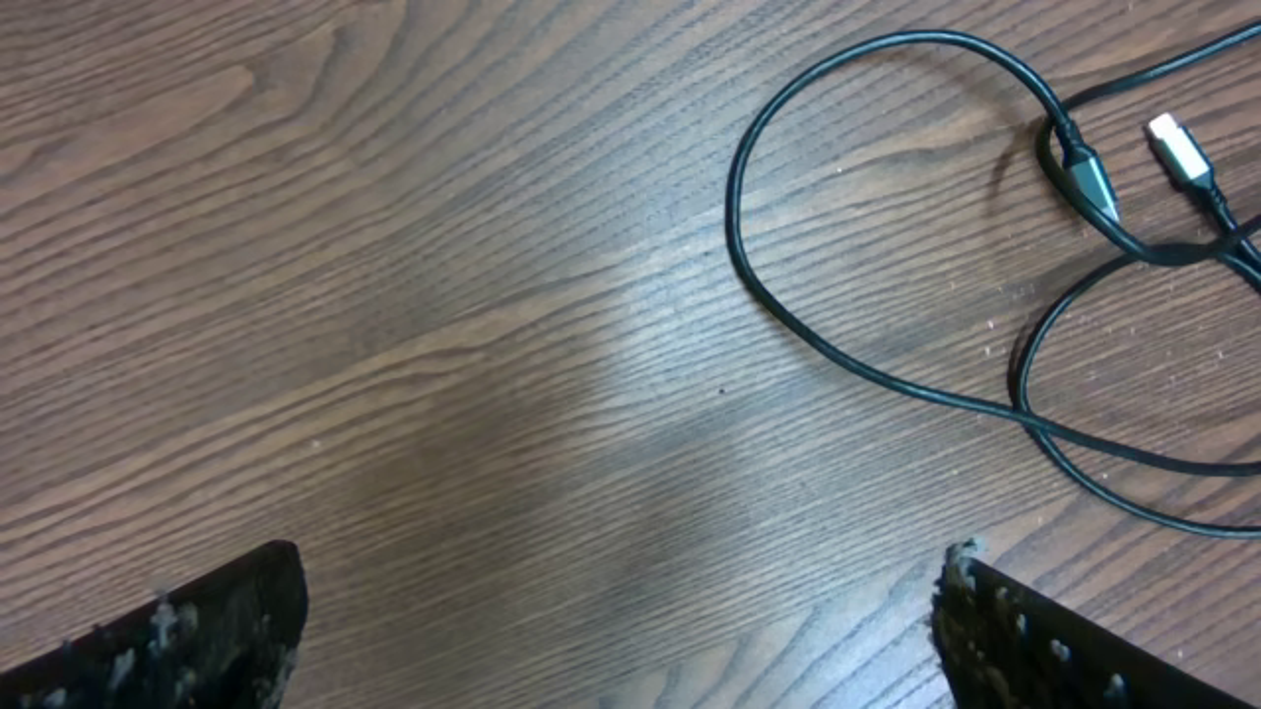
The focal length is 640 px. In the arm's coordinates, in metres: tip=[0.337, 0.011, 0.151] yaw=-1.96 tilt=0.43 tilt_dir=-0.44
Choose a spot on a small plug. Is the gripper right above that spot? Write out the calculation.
Small plug: pixel (1179, 154)
Going straight down, the gripper lands at: (620, 432)
Offset right in the picture ~ 0.220 m
Offset up in the picture ~ 0.113 m
Picture right, in the arm's axes = (cos(yaw), sin(yaw)) = (cos(-1.96), sin(-1.96)) = (-0.379, -0.925)
Picture up, in the arm's axes = (-sin(yaw), cos(yaw)) = (0.925, -0.379)
Move = offset right * picture right + offset up * picture up = 0.220 * (-0.379, -0.925) + 0.113 * (0.925, -0.379) = (0.021, -0.246) m
Target = tip + move = (0.337, 0.011) + (0.021, -0.246) = (0.358, -0.235) m
Length of the move = sqrt(0.021**2 + (-0.246)**2) = 0.247 m
Lined up (within 0.02 m)? 0.247 >= 0.02, so no
